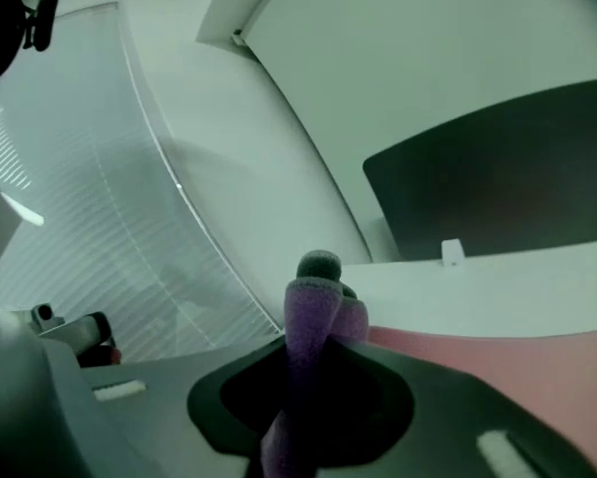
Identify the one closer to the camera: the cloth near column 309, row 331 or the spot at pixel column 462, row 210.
The cloth near column 309, row 331, I think.
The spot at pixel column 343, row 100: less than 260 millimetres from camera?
no
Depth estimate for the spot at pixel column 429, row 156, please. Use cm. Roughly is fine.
I'd say 22 centimetres.
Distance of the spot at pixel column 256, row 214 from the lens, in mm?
458 millimetres.
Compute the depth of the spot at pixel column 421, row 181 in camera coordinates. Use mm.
Roughly 245 millimetres.
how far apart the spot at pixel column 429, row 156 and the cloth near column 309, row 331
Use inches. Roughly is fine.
I get 12 inches.
